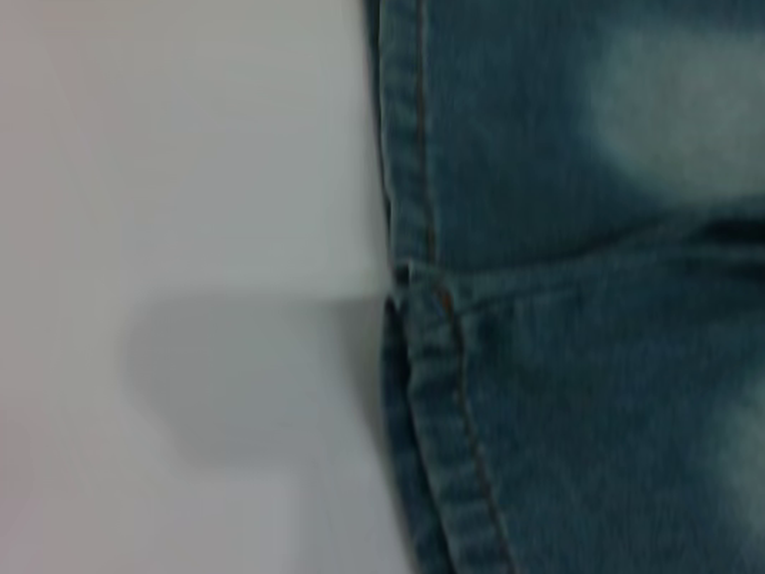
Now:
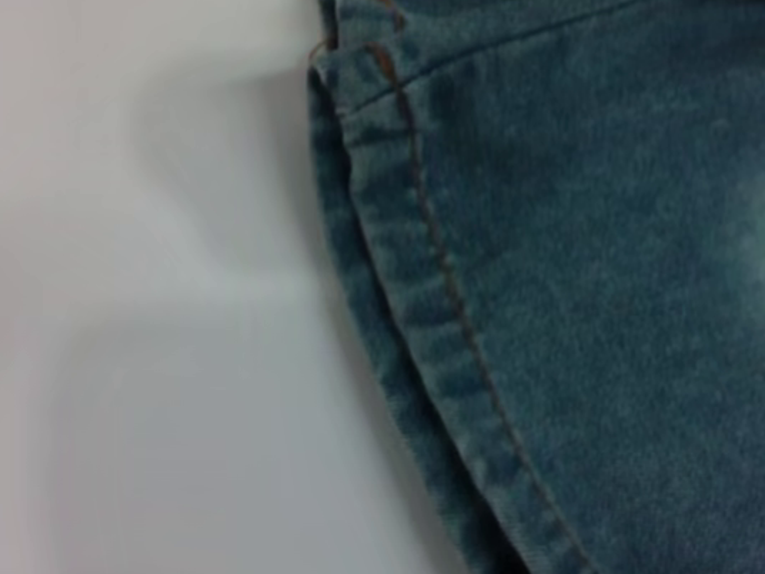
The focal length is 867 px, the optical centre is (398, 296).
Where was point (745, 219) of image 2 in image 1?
[720, 438]
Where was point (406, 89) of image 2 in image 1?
[459, 320]
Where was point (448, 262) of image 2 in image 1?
[480, 451]
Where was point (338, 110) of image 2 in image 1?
[406, 331]
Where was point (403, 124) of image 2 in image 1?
[454, 346]
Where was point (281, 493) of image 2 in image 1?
out of view
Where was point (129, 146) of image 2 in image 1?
[237, 347]
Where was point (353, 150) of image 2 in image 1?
[414, 362]
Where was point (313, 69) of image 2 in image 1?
[390, 298]
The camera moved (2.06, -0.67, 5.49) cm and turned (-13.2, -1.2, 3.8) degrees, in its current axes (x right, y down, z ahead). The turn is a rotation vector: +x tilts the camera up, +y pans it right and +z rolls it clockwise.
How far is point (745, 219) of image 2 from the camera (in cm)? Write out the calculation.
In image 1: (720, 438)
Lens distortion: small
Without the rotation = (720, 438) rotated by (13.2, 1.2, -3.8) degrees = (740, 215)
Shift in x = 740 - 745 = -5 px, too small to triangulate
Depth by eye: about 22.7 cm
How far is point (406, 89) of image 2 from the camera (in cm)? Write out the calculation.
In image 1: (459, 320)
Lens distortion: small
Without the rotation = (459, 320) rotated by (13.2, 1.2, -3.8) degrees = (474, 113)
Shift in x = 474 - 406 = 68 px
Pixels from centre = 474 - 398 = 76 px
Depth = (focal length * move right - pixels from centre * move ahead) / shift = (867 * 2.06 - 76 * 5.49) / 68 = (1786.02 - 417.24) / 68 = 1368.78 / 68 = 20.1 cm
